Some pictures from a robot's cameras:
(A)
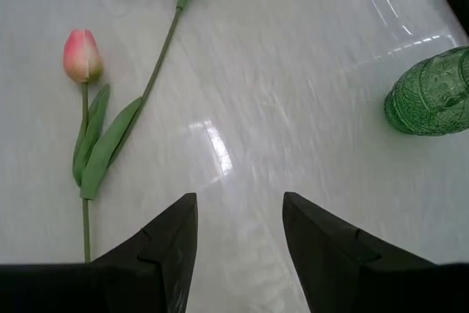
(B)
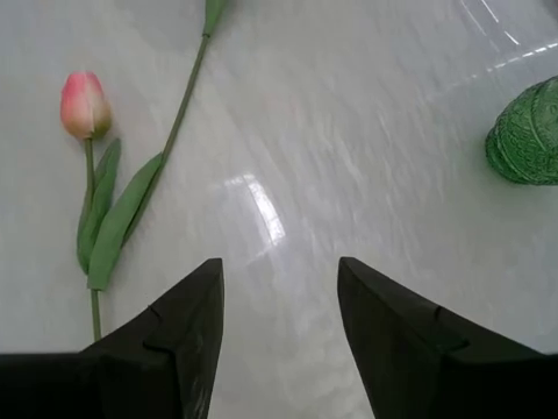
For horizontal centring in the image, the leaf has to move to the right.
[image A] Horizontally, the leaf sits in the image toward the left.
